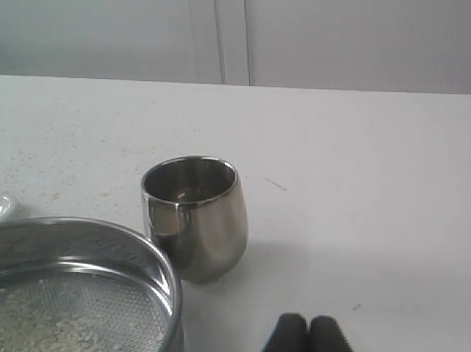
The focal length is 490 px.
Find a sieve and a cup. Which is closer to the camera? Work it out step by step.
Sieve: pixel (84, 296), depth: about 38.4 cm
Cup: pixel (194, 210), depth: about 34.1 cm
Depths: 34.1 < 38.4
Answer: cup
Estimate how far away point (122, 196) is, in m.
0.505
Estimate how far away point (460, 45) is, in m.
1.016
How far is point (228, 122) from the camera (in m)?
0.646
